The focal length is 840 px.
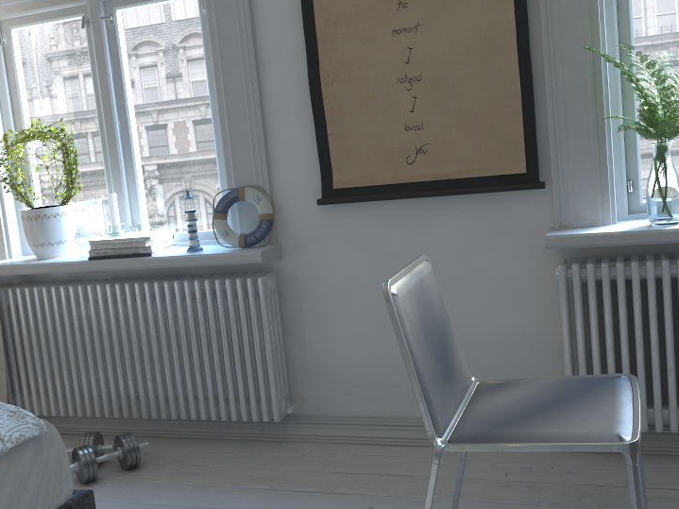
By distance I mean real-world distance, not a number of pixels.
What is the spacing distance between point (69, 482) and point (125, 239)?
128 centimetres

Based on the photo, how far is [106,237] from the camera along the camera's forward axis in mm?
3246

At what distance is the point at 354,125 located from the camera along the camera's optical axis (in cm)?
291

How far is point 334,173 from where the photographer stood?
2.98 metres

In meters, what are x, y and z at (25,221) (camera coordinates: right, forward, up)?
(-1.26, 3.33, 0.13)

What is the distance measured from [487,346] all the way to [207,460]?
1097 millimetres

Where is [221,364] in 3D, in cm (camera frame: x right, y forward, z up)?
(-45, 315, -42)

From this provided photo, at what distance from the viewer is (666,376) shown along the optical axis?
2.76 metres

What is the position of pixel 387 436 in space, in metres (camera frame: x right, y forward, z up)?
(0.17, 3.06, -0.66)

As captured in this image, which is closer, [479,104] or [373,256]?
[479,104]

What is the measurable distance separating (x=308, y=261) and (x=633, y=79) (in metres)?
1.26

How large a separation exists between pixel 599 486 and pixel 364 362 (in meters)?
0.92

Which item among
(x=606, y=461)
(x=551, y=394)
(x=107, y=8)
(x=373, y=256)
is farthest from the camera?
(x=107, y=8)

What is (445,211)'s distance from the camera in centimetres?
290

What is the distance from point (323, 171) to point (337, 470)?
1042 millimetres

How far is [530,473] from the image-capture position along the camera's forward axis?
2.70m

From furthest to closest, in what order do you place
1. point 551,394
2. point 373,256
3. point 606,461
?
point 373,256
point 606,461
point 551,394

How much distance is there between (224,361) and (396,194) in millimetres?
916

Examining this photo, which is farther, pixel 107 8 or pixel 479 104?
pixel 107 8

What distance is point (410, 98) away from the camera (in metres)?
2.83

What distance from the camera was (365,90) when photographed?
2.87m

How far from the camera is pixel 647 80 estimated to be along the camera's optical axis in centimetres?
250

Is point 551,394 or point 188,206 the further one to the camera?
point 188,206
